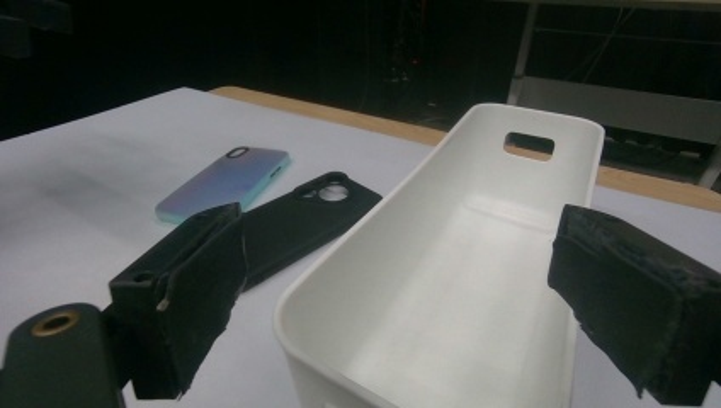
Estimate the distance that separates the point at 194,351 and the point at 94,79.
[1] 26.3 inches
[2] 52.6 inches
2
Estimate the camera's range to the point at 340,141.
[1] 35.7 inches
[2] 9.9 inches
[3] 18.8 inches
3
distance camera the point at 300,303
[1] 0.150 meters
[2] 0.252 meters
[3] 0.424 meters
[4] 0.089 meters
1
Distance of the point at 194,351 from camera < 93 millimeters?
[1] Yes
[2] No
1
